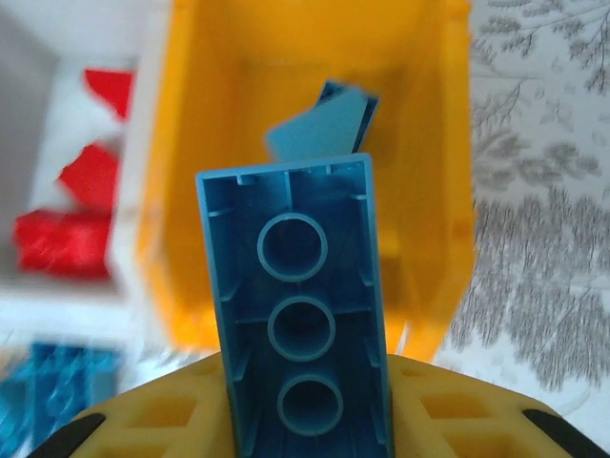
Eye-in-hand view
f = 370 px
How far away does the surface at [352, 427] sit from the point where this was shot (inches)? 3.0 inches
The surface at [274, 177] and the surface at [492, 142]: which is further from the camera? the surface at [492, 142]
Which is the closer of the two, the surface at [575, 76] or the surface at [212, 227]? the surface at [212, 227]
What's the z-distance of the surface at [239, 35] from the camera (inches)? 7.9 inches
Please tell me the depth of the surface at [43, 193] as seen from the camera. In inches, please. 8.7 inches
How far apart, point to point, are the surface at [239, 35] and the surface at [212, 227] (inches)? 6.6 inches
